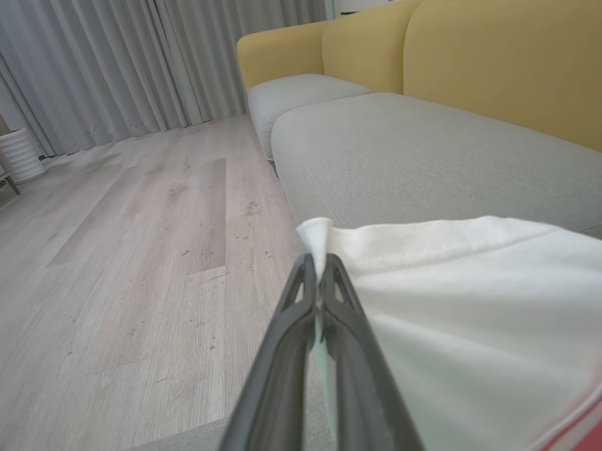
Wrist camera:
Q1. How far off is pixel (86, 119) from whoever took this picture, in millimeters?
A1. 2999 millimeters

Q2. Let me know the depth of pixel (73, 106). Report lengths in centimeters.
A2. 292.5 centimeters

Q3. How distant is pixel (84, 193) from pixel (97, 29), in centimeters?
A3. 175.5 centimeters

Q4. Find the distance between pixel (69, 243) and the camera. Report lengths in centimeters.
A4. 136.6 centimeters

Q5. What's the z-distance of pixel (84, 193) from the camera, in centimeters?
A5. 193.5 centimeters

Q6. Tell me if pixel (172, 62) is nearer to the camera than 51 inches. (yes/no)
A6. No

